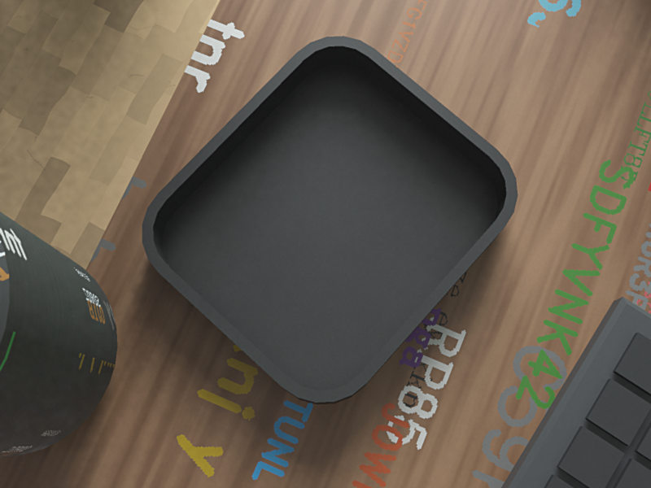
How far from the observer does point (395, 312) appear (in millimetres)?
303

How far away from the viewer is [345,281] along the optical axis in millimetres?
306

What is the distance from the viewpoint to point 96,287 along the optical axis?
0.293 metres

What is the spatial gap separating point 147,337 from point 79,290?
0.049 m

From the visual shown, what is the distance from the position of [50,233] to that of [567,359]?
19.7cm

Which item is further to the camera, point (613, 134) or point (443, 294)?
point (613, 134)

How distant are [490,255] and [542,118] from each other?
59 millimetres

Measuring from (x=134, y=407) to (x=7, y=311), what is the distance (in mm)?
110

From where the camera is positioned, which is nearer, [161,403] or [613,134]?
[161,403]

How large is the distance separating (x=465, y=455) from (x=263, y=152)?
13.4 centimetres

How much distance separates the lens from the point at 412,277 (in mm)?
306

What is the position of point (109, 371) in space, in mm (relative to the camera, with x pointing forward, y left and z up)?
(292, 75, -44)

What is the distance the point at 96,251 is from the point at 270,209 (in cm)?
6.7

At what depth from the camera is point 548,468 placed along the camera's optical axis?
0.920 feet

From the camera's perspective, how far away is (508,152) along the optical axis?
32.0cm

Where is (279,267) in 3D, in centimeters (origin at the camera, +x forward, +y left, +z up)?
(30.8, 1.7, -0.9)

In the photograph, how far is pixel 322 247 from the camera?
0.309 m

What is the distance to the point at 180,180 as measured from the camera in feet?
0.979

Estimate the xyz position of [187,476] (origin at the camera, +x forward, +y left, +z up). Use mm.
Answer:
(294, 49, -82)

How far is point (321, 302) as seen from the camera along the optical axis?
30.5cm
